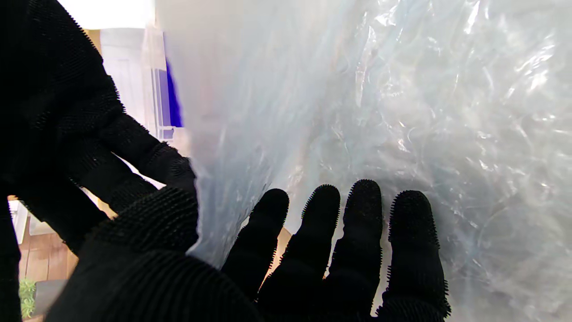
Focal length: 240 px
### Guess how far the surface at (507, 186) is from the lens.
about 0.093 meters

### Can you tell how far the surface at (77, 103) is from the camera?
about 0.124 meters

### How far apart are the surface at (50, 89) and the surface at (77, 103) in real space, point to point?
about 0.012 meters

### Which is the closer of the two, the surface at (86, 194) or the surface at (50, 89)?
the surface at (50, 89)

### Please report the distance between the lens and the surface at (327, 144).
about 0.166 meters

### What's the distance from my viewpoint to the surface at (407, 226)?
about 0.104 meters

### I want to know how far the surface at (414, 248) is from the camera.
about 0.096 meters

